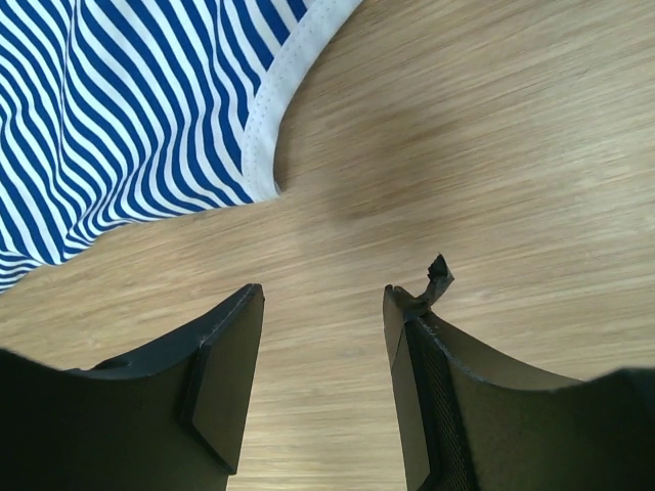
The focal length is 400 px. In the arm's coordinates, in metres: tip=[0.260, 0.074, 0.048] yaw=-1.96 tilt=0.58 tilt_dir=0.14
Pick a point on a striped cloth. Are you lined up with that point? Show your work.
Striped cloth: at (141, 106)
Spot straight below the gripper: (349, 255)
Error right in the picture ~ -0.097 m
Error up in the picture ~ 0.062 m
Picture right, in the arm's axes = (cos(yaw), sin(yaw)) = (cos(-1.96), sin(-1.96)) = (-0.379, -0.925)
Picture up, in the arm's axes = (-sin(yaw), cos(yaw)) = (0.925, -0.379)
Move = error right * picture right + error up * picture up = -0.097 * (-0.379, -0.925) + 0.062 * (0.925, -0.379) = (0.094, 0.066) m
Target = tip + move = (0.260, 0.074) + (0.094, 0.066) = (0.354, 0.140) m
Distance to move = sqrt(0.094**2 + 0.066**2) = 0.115 m
Lined up (within 0.02 m)? 0.115 >= 0.02, so no
